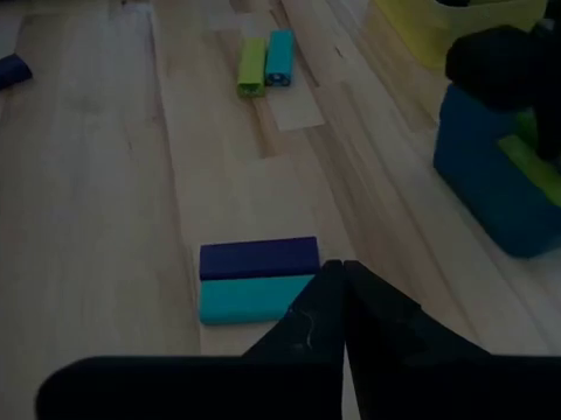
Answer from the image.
Euclidean the spot at (443, 291)–the cyan block at (258, 280) ... 12.0 cm
true distance the spot at (459, 33) to the spot at (466, 299) ... 25.0 cm
distance from camera to the cyan block at (258, 280) ... 23.9 cm
depth order the spot at (279, 228) vs the spot at (459, 33) - farther ... the spot at (459, 33)
the spot at (97, 279) z-depth ... 25.6 cm
point-to-point distance the spot at (214, 328)–the spot at (97, 279) ... 8.7 cm
the spot at (214, 328) z distance from camera ... 23.4 cm
